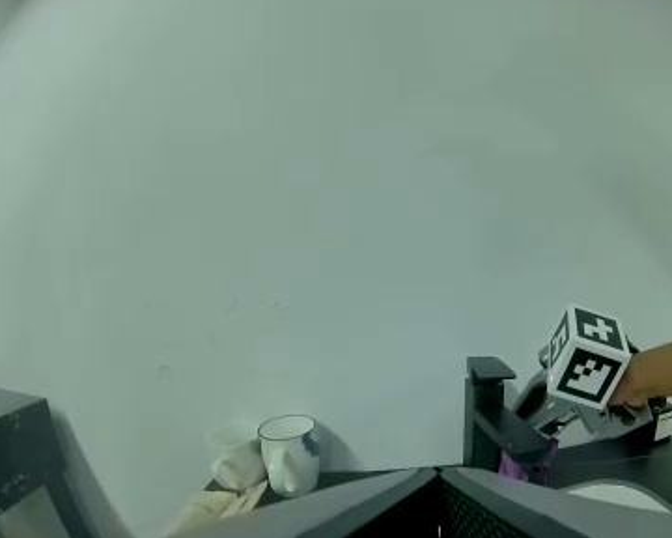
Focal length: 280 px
1. Please report the distance between the lens and point (x=224, y=187).
Around 45.4 centimetres
2. Can you tell how far point (x=357, y=281) is from the camera?
Around 40.0 centimetres
3. Could you check if point (x=631, y=210) is closer to the camera than 14 centimetres?
Nope
4. Please give distance of point (x=631, y=210) from point (x=357, y=281).
Around 50.6 centimetres
